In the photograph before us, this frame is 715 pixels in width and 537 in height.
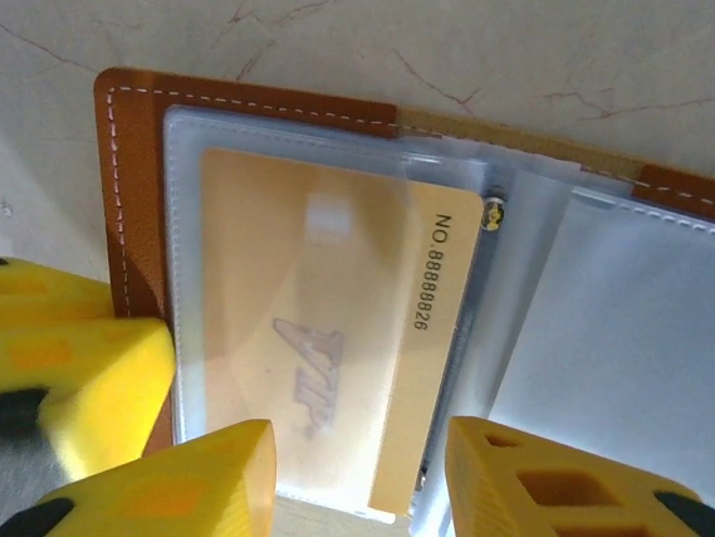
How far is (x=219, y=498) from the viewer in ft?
0.210

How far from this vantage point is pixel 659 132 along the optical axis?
0.269 ft

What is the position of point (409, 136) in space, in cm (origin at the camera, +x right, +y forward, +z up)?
(0.9, 9.0, 2.4)

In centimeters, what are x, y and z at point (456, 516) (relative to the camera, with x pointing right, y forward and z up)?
(1.7, 8.7, -4.3)

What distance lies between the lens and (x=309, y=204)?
0.308 feet

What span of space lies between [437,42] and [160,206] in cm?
6.5

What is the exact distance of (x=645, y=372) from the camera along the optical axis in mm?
90

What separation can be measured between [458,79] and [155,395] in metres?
0.090

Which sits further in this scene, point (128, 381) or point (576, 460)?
point (128, 381)

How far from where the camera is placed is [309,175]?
0.092 meters

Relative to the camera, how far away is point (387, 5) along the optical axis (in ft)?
0.290

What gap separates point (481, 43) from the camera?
0.281 feet

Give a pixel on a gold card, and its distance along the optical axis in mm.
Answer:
(333,332), 105 mm

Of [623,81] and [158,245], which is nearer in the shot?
[623,81]

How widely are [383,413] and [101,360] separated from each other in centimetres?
5.9

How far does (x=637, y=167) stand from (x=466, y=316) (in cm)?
3.9

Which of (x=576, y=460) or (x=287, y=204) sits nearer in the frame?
(x=576, y=460)

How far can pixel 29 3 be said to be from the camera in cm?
11.5
